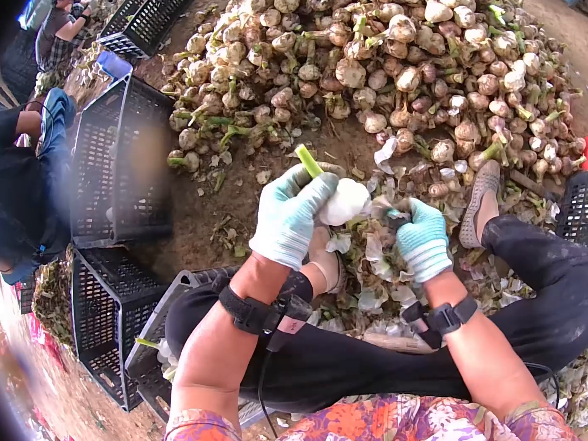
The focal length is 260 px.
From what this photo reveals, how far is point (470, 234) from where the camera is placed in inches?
18.92

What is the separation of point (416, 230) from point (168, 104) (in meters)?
0.76

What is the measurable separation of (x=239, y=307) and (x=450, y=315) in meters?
0.23

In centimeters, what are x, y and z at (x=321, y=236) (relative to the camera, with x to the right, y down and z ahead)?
(5.9, 3.4, 55.6)

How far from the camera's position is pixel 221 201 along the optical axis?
67.1 centimetres

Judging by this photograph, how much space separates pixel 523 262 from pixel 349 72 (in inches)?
20.31

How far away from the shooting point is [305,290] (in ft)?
1.46

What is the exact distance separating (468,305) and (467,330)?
0.103 ft

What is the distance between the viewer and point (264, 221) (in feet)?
0.82

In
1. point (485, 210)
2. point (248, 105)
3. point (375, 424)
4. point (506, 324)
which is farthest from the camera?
point (248, 105)

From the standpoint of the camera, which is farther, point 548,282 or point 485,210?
point 485,210

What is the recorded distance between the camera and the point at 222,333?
239 mm

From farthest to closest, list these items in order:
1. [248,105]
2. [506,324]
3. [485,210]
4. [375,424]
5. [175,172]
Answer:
1. [175,172]
2. [248,105]
3. [485,210]
4. [506,324]
5. [375,424]

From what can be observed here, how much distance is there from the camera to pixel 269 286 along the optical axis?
25.8 cm

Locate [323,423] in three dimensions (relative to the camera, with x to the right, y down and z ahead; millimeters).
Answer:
(16, 201, 199)

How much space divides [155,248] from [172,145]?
1.010 feet

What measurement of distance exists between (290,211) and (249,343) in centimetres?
15.4

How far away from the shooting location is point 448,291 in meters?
0.25

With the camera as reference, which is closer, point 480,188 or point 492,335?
point 492,335

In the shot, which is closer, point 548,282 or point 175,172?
point 548,282

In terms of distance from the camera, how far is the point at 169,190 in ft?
2.26

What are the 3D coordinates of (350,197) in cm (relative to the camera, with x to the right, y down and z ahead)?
(5.7, -2.3, 25.7)

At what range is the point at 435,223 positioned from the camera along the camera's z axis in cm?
27.6
